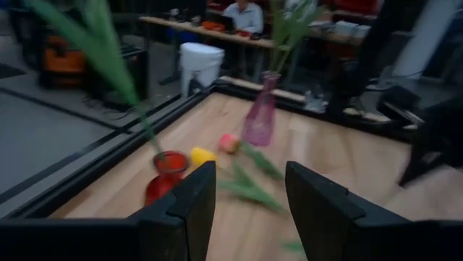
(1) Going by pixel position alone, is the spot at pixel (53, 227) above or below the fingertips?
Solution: Below.
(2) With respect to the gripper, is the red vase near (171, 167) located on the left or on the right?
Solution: Left.
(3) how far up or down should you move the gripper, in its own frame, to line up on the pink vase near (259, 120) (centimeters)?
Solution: Down by 8.6 centimeters.
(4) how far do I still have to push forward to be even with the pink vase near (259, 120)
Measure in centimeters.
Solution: 36.6 centimeters.
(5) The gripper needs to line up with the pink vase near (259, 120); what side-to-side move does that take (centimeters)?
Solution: Right by 4.3 centimeters.
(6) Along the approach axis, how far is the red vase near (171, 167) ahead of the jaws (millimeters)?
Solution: 108 millimeters.
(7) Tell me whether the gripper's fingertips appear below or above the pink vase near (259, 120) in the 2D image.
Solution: Below.
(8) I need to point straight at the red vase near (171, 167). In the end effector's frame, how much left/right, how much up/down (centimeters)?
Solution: Left by 7.1 centimeters / down by 5.5 centimeters.
